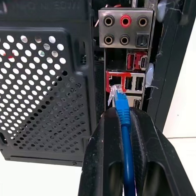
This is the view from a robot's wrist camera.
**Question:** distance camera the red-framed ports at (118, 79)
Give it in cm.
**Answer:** Approximately 13.8 cm.

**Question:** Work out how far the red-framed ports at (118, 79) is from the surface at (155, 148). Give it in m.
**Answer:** 0.084 m

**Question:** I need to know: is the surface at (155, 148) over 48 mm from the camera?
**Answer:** yes

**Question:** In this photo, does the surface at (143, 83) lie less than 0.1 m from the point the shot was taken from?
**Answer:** no

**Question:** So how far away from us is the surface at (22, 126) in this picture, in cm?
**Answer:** I'd estimate 17.7 cm.

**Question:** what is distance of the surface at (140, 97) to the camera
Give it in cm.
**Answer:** Maybe 14.3 cm.

